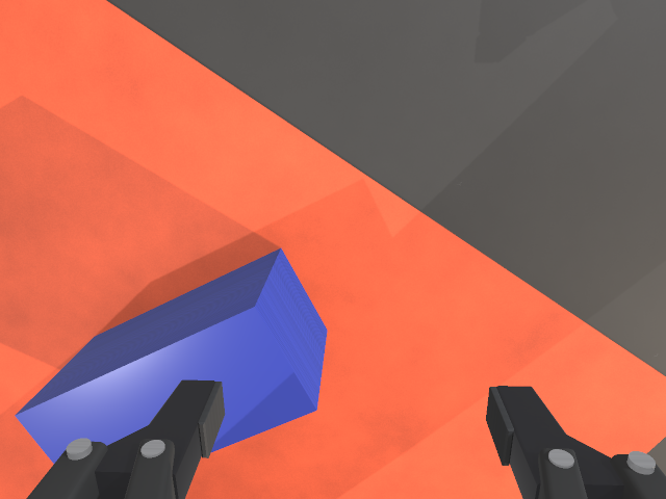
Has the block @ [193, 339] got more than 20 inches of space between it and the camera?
no
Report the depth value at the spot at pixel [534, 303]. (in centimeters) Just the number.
28.4
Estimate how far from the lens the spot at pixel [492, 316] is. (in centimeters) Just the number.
28.8
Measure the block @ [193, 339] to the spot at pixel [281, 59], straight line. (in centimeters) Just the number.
13.9
